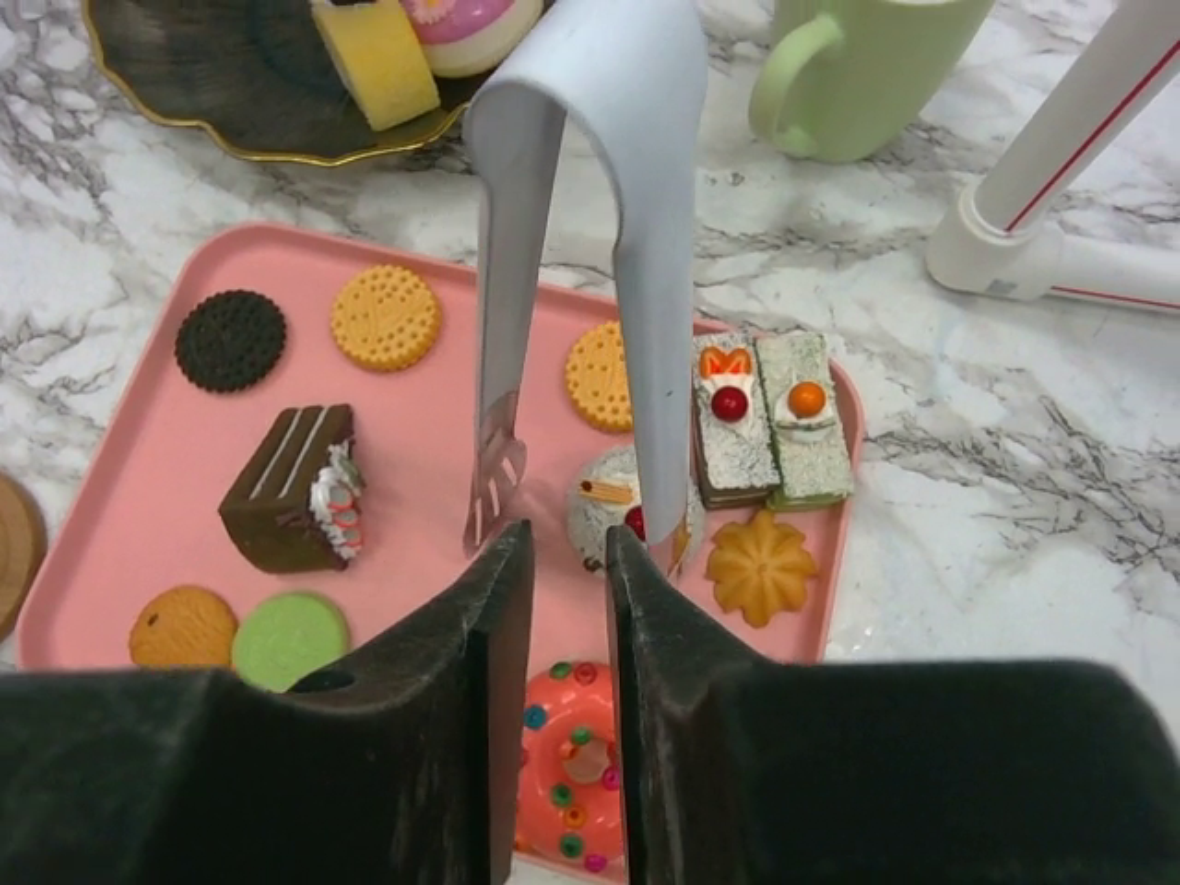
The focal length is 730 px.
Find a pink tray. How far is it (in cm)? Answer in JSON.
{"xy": [141, 533], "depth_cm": 30.0}
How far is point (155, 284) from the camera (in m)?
0.34
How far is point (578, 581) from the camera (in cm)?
29.1
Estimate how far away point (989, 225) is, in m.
0.28
